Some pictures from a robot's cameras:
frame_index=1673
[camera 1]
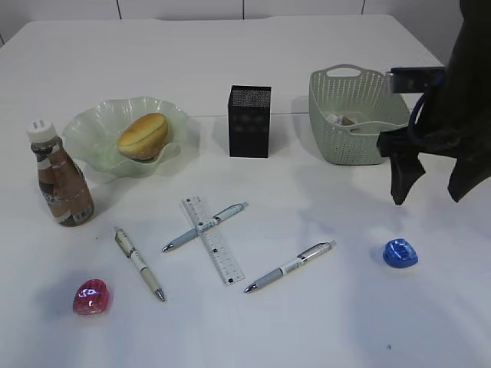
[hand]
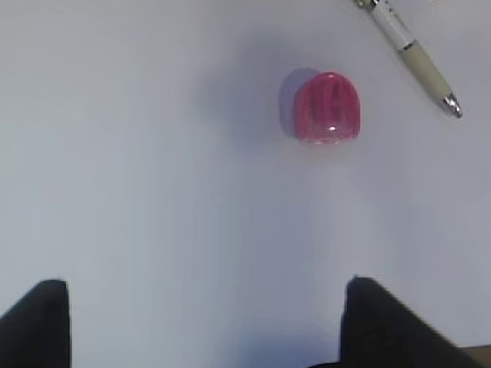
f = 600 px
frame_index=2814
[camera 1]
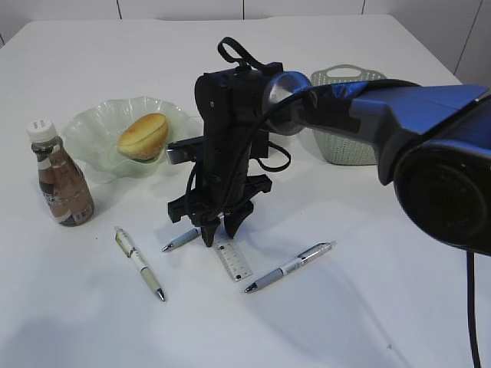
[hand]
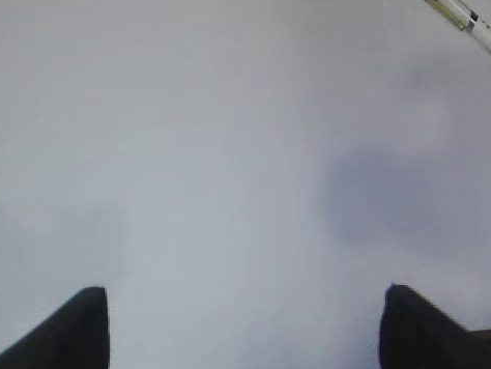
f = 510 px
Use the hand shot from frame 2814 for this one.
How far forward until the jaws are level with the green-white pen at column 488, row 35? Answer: 286mm
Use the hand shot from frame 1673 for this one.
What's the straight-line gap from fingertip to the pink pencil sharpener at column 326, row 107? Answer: 249mm
